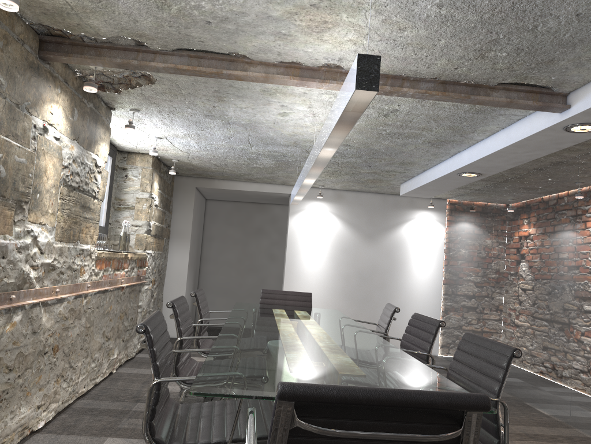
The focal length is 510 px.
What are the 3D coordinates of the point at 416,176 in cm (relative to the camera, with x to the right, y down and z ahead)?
(133, -50, 559)

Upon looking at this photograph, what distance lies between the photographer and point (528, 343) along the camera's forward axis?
186 inches

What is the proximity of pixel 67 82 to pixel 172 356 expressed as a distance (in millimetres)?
1802

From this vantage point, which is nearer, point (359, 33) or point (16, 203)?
point (359, 33)

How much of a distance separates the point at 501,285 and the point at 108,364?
391 centimetres

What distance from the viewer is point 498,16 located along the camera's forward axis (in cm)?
208

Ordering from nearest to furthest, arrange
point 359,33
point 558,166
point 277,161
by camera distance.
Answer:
point 359,33, point 558,166, point 277,161

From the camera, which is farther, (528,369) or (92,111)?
(528,369)

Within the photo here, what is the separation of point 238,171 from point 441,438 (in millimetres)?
5363

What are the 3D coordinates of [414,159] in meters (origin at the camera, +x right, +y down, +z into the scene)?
(1.12, -0.58, 4.82)

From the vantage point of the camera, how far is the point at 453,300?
658cm

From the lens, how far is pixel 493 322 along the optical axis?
5440mm

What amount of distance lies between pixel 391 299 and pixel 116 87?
15.7ft

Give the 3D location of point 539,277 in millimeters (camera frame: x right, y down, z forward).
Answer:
(2207, 499, 4633)

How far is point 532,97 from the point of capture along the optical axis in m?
2.86

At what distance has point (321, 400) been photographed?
1.09m

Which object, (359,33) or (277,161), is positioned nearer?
(359,33)

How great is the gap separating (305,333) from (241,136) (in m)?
2.15

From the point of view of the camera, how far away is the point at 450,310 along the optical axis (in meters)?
6.67

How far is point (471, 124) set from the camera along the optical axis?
3566mm

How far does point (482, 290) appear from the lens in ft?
19.0

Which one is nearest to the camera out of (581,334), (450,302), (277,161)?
(581,334)

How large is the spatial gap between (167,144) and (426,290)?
4042mm
